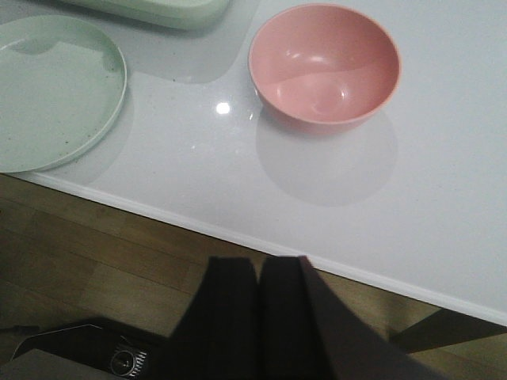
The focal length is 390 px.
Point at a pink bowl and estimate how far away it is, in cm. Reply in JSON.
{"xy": [325, 67], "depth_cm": 39.0}
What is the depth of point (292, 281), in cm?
9.6
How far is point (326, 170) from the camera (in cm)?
36.8
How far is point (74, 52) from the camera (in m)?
0.417
